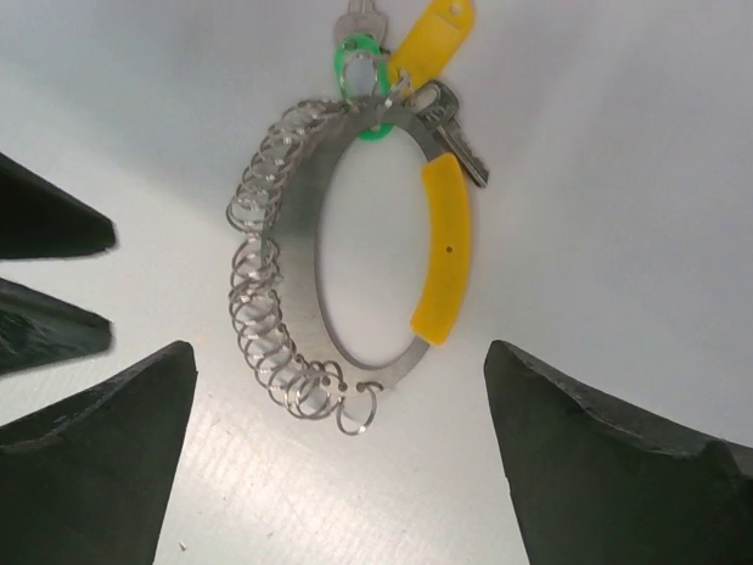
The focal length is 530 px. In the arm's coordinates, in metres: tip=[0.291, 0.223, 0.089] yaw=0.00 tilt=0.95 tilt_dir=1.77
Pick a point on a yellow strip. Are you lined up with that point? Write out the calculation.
Yellow strip: pixel (436, 315)
Where the gripper would land if lowered straight down: (390, 338)
Error right in the image: about 0.020 m
Error up in the image: about 0.010 m
Image right, in the arm's axes = (cos(yaw), sin(yaw)) = (cos(0.00), sin(0.00)) = (1.000, 0.000)
Image up, in the arm's axes = (-sin(yaw), cos(yaw)) = (0.000, 1.000)
Move = error right * image right + error up * image up = 0.020 * (1.000, 0.000) + 0.010 * (0.000, 1.000) = (0.020, 0.010) m
Goal = tip + move = (0.291, 0.223) + (0.020, 0.010) = (0.311, 0.233) m
Distance to move = sqrt(0.020^2 + 0.010^2) = 0.022 m
Lined up (within 0.02 m)? 0.022 >= 0.02, so no
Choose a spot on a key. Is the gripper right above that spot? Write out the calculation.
Key: pixel (436, 100)
Where the gripper would land if lowered straight down: (390, 338)
Error right in the image: about 0.020 m
Error up in the image: about 0.104 m
Image right, in the arm's axes = (cos(yaw), sin(yaw)) = (cos(0.00), sin(0.00)) = (1.000, 0.000)
Image up, in the arm's axes = (-sin(yaw), cos(yaw)) = (0.000, 1.000)
Move = error right * image right + error up * image up = 0.020 * (1.000, 0.000) + 0.104 * (0.000, 1.000) = (0.020, 0.104) m
Goal = tip + move = (0.291, 0.223) + (0.020, 0.104) = (0.311, 0.327) m
Distance to move = sqrt(0.020^2 + 0.104^2) = 0.106 m
Lined up (within 0.02 m)? 0.106 >= 0.02, so no
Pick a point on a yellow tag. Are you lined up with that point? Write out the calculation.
Yellow tag: pixel (438, 33)
Where the gripper would land if lowered straight down: (390, 338)
Error right in the image: about 0.022 m
Error up in the image: about 0.134 m
Image right, in the arm's axes = (cos(yaw), sin(yaw)) = (cos(0.00), sin(0.00)) = (1.000, 0.000)
Image up, in the arm's axes = (-sin(yaw), cos(yaw)) = (0.000, 1.000)
Move = error right * image right + error up * image up = 0.022 * (1.000, 0.000) + 0.134 * (0.000, 1.000) = (0.022, 0.134) m
Goal = tip + move = (0.291, 0.223) + (0.022, 0.134) = (0.313, 0.357) m
Distance to move = sqrt(0.022^2 + 0.134^2) = 0.136 m
Lined up (within 0.02 m)? 0.136 >= 0.02, so no
